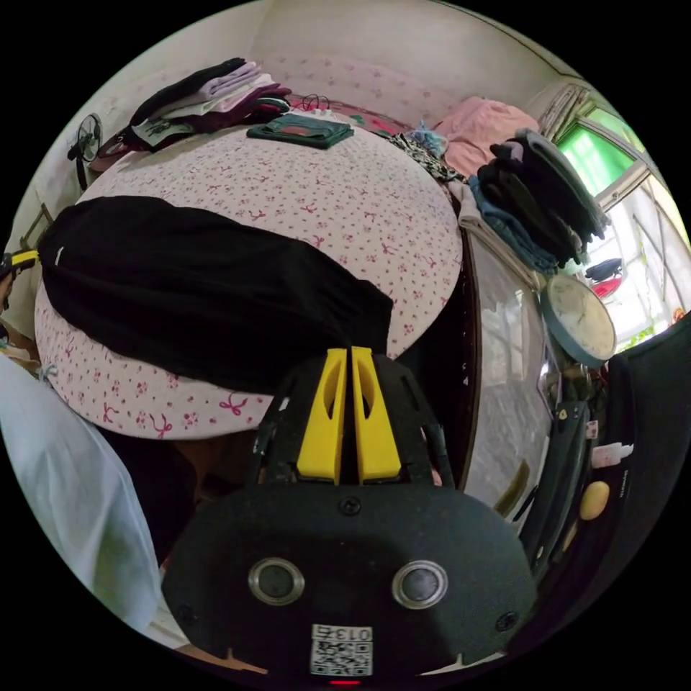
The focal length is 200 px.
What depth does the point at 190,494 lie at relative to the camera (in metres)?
0.227

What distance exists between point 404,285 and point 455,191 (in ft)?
1.510

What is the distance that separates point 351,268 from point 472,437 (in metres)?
0.291

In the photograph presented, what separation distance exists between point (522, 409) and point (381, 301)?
325 mm

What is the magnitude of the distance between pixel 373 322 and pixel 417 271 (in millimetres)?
143

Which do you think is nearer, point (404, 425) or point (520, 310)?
point (404, 425)

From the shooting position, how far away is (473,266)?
13.52 inches

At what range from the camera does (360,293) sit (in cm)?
24.7

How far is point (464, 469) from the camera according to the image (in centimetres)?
21.5

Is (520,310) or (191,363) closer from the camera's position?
(191,363)

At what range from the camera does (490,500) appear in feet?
0.672

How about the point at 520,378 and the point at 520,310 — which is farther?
the point at 520,310

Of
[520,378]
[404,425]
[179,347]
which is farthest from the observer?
[520,378]

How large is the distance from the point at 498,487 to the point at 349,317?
34.6cm

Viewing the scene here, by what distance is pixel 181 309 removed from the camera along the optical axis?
0.175m

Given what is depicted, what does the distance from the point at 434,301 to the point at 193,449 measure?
493 millimetres

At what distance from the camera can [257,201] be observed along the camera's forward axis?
10.43 inches

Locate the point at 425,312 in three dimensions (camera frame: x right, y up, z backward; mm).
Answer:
(118, 57, -285)

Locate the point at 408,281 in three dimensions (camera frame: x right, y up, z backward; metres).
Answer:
(0.097, 0.107, -0.295)

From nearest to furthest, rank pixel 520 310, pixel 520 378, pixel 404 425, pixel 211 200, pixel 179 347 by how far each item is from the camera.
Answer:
1. pixel 404 425
2. pixel 179 347
3. pixel 211 200
4. pixel 520 378
5. pixel 520 310

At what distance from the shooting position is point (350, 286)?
244 millimetres

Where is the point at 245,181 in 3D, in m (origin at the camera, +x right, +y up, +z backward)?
(-0.192, 0.319, -0.274)

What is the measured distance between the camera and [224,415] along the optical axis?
175 millimetres
